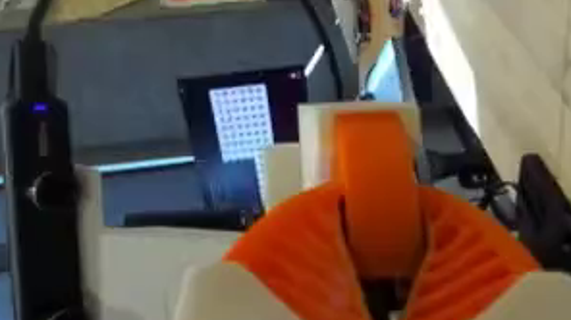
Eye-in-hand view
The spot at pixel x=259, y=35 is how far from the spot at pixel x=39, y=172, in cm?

297.9 cm.

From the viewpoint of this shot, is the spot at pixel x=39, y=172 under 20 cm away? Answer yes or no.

No.

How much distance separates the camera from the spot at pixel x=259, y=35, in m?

3.259 m.

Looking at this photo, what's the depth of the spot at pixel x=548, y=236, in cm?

44.1 cm.

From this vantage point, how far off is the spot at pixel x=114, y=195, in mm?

3460 mm.

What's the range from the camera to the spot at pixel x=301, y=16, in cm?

321.8 cm.

